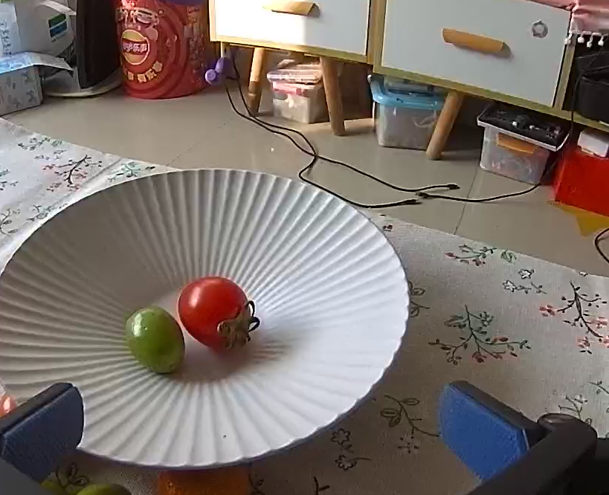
**Which one is more distant from the lens: the point at (x=549, y=130) or the point at (x=179, y=221)?**
point at (x=549, y=130)

**So how far away from us is the point at (x=322, y=253) in this picture? Answer in centimeters. Leave out the unit.**
30.9

**How much further from the lens than the point at (x=108, y=405) is the point at (x=26, y=104)? Answer in centimeters. Leave out the unit.**
114.0

**i need the depth for the point at (x=91, y=214)
Answer in centimeters. Leave out the unit.**
31.4

